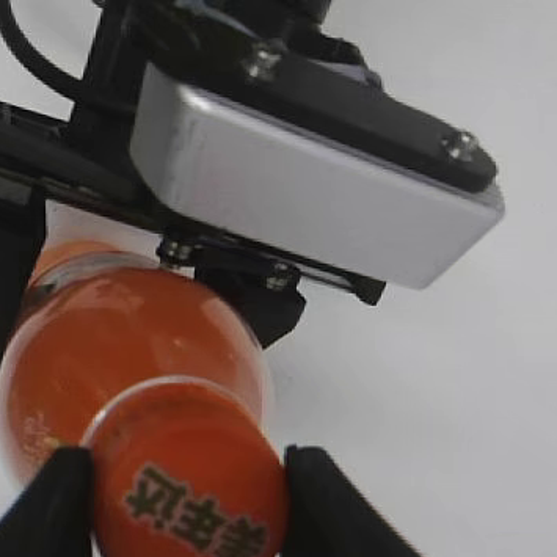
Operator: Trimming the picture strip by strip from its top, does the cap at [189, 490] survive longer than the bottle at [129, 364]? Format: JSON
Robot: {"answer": "yes"}
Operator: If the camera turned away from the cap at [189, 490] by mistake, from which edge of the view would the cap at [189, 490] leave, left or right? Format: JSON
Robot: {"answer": "left"}
